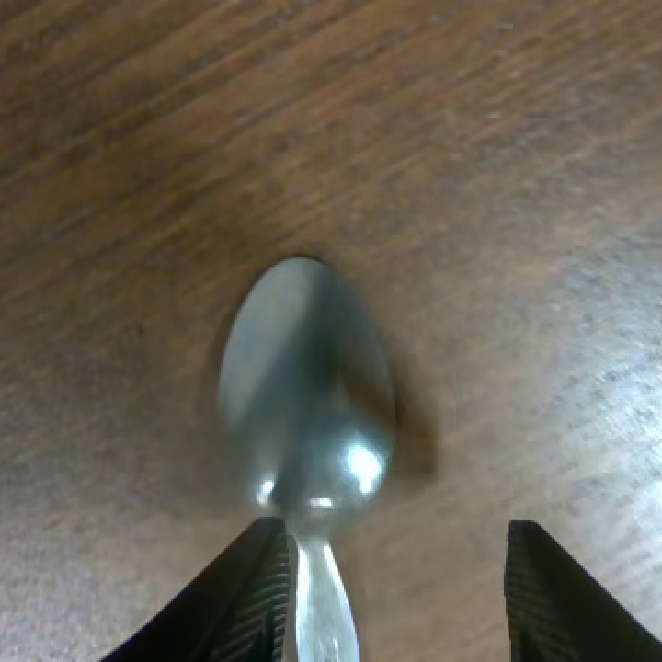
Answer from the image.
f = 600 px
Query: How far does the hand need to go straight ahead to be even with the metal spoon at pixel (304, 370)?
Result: 1.3 cm
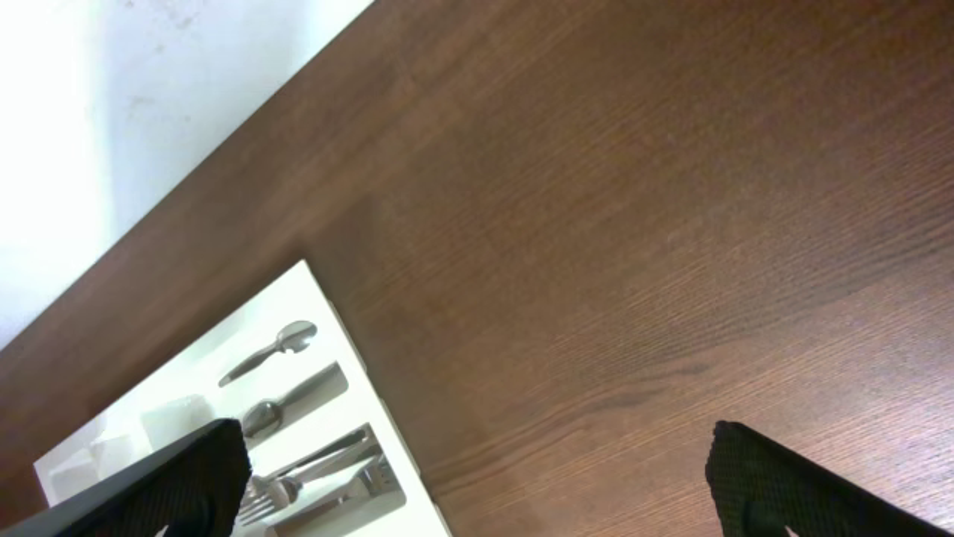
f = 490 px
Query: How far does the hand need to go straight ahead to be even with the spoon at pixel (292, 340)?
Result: 32.1 cm
